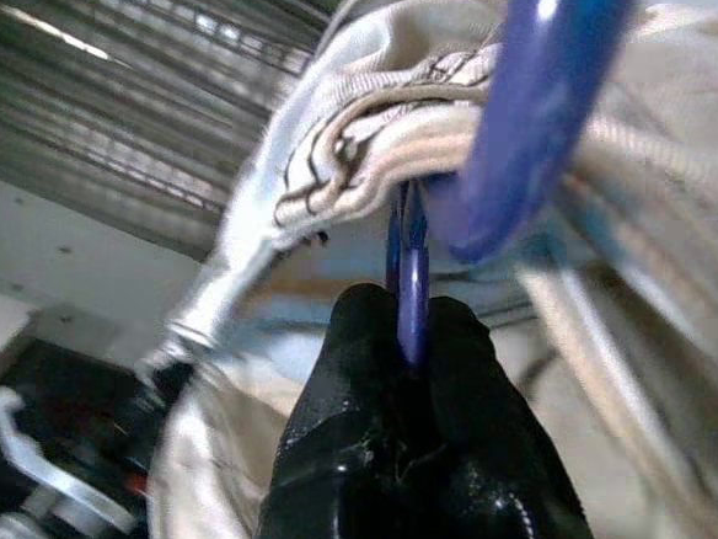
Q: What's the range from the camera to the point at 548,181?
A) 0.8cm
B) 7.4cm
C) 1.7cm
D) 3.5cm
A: B)
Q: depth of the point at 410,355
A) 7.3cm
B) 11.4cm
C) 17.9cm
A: A)
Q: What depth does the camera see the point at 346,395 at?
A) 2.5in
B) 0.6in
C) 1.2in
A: A)
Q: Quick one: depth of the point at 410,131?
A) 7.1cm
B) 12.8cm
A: A)
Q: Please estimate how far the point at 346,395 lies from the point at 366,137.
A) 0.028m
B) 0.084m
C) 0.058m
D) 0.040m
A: D)
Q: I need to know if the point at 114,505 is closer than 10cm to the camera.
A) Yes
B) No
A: B)
